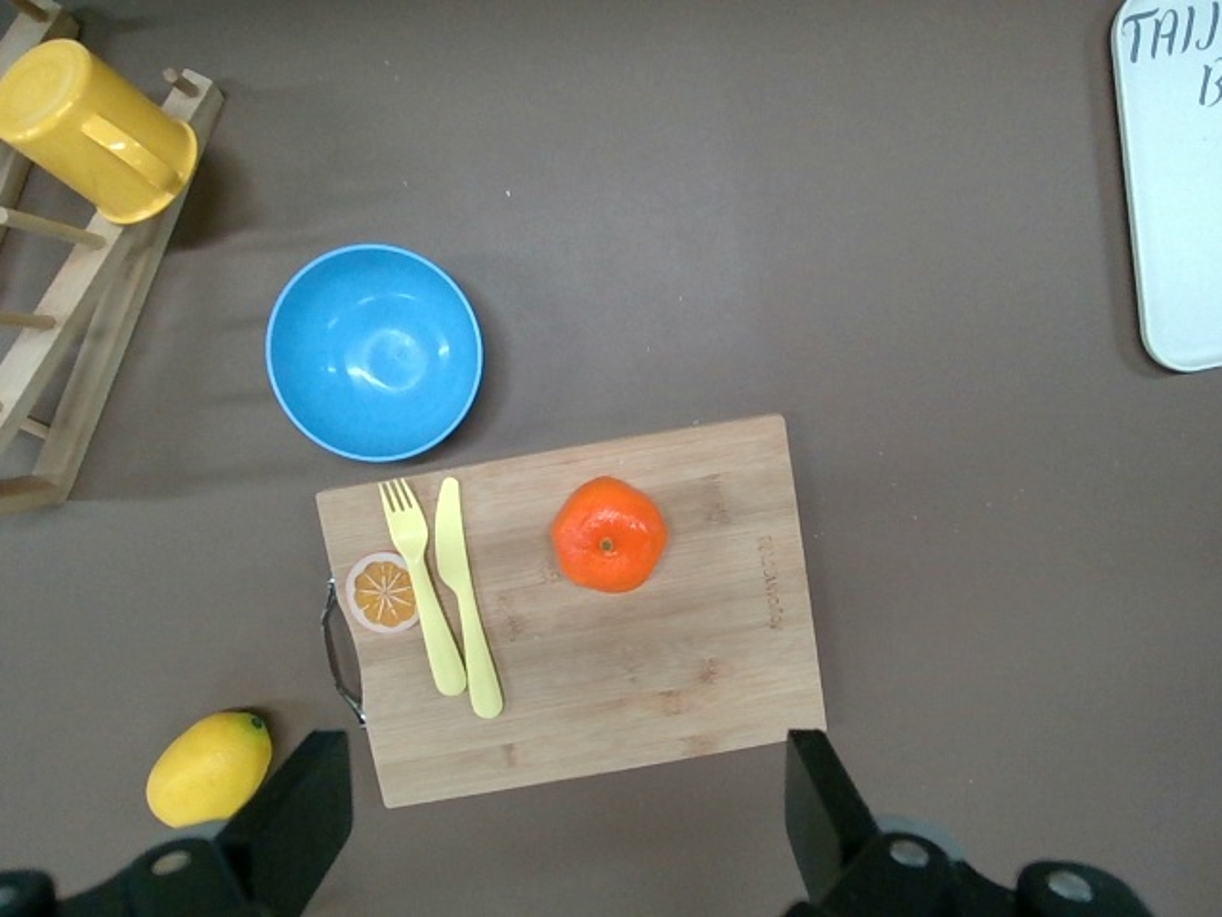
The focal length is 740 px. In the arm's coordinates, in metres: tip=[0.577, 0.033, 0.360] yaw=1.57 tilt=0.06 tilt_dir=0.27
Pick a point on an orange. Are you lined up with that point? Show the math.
Orange: pixel (608, 533)
Where the gripper would land: (593, 498)
Offset right in the picture: about 0.009 m
Offset up in the picture: about -0.021 m
Picture right, in the arm's axes = (cos(yaw), sin(yaw)) = (cos(1.57), sin(1.57)) = (0.001, 1.000)
Picture up, in the arm's axes = (-sin(yaw), cos(yaw)) = (-1.000, 0.001)
Move = offset right * picture right + offset up * picture up = 0.009 * (0.001, 1.000) + (-0.021) * (-1.000, 0.001) = (0.021, 0.009) m
Goal = tip + move = (0.577, 0.033) + (0.021, 0.009) = (0.598, 0.042) m
Distance to move = sqrt(0.021^2 + 0.009^2) = 0.023 m
Lined up (within 0.02 m)? 0.023 >= 0.02, so no
